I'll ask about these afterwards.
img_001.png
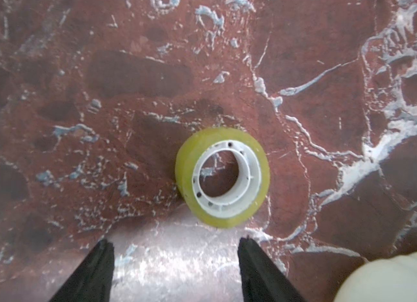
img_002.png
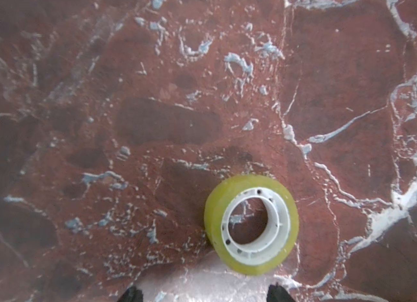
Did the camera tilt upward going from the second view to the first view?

No.

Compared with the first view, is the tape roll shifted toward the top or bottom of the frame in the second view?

Bottom.

